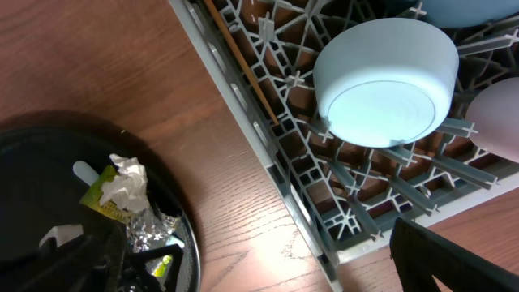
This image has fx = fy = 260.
If the white bowl at pixel <386, 66> were shoved to the left across the picture, would it head toward the middle or the edge? Answer: The middle
Measuring sideways from the pebbled round black tray at pixel <42, 189>, which edge of the frame, right or left, could a ruler reach in the shortest distance? Answer: Left
